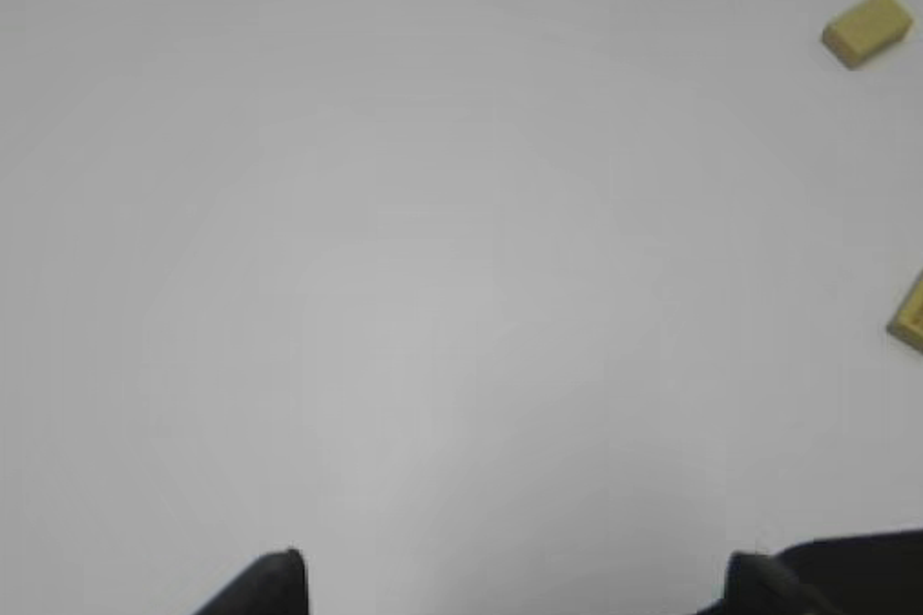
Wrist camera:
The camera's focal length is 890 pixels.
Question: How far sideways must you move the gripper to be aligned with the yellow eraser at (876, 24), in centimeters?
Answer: right by 15.9

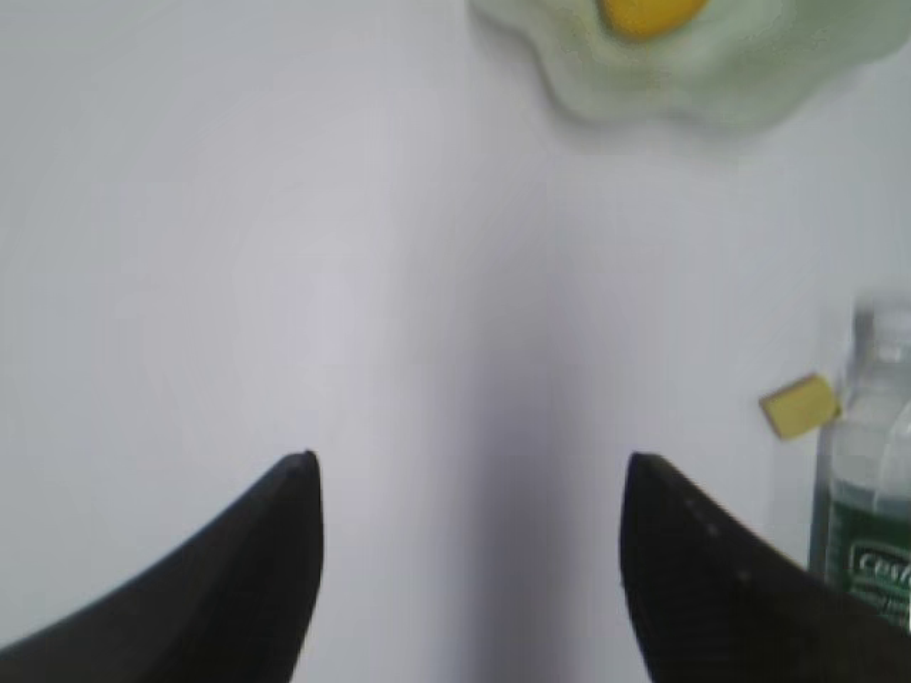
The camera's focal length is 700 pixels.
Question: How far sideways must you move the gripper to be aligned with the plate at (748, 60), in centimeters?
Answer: right by 13.6

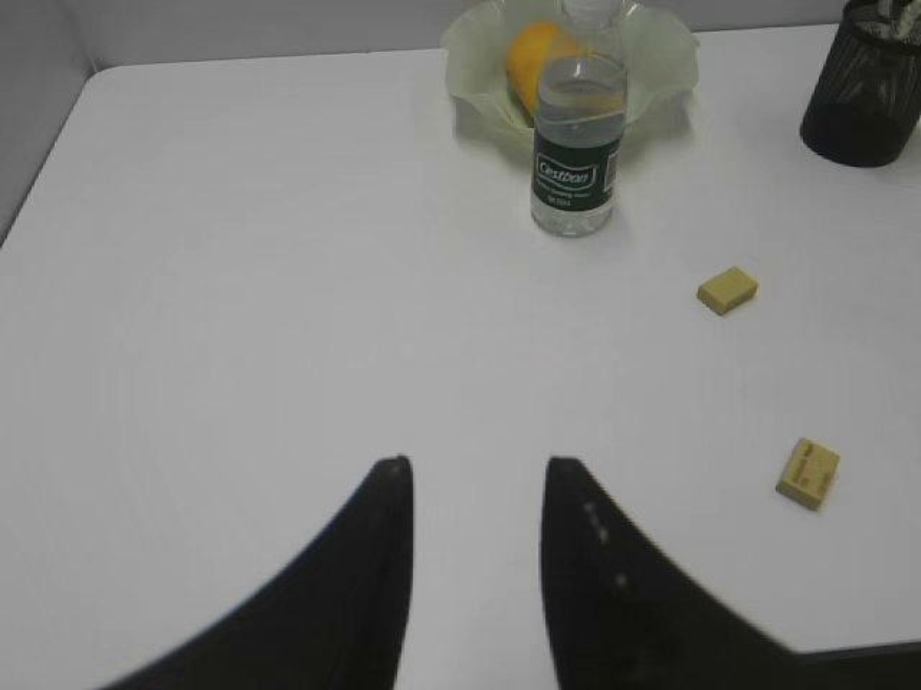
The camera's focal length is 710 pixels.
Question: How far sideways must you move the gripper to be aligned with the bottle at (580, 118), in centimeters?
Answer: right by 6.9

